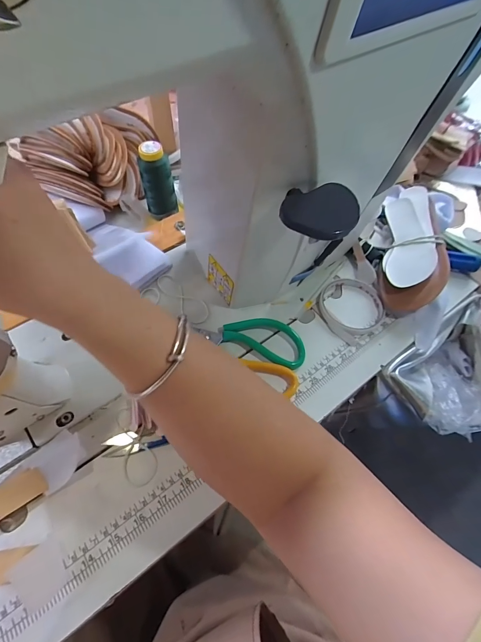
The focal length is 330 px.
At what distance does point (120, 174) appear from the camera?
46.8cm

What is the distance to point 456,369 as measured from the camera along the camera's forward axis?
46.9 centimetres

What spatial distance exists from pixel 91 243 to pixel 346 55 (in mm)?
341

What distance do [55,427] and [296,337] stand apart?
28.1 cm

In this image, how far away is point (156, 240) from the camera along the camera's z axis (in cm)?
46.5

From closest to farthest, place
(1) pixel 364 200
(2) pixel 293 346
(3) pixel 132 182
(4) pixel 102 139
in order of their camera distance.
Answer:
(1) pixel 364 200 < (2) pixel 293 346 < (4) pixel 102 139 < (3) pixel 132 182

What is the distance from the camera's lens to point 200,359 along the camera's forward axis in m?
0.214

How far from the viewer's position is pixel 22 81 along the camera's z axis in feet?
0.325

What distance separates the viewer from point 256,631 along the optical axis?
0.246 meters

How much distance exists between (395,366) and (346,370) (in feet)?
0.194

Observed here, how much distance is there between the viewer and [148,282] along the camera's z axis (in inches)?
16.53

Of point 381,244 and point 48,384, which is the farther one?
point 381,244

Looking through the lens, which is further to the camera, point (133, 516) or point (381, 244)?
point (381, 244)

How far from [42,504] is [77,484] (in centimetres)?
3.5

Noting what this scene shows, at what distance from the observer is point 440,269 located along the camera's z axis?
1.347ft

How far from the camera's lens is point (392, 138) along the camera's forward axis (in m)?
0.299

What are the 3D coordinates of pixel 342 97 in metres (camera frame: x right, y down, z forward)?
(0.097, -0.212, 0.312)

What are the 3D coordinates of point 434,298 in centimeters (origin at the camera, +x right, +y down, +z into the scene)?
(24.7, -2.9, 41.9)

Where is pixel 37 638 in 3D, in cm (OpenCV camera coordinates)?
(-16.7, 26.1, 27.1)

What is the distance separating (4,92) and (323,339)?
374mm

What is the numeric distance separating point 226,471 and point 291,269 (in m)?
0.240

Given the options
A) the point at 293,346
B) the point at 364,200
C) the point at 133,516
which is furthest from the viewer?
the point at 293,346

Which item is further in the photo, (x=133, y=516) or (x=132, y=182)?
(x=132, y=182)
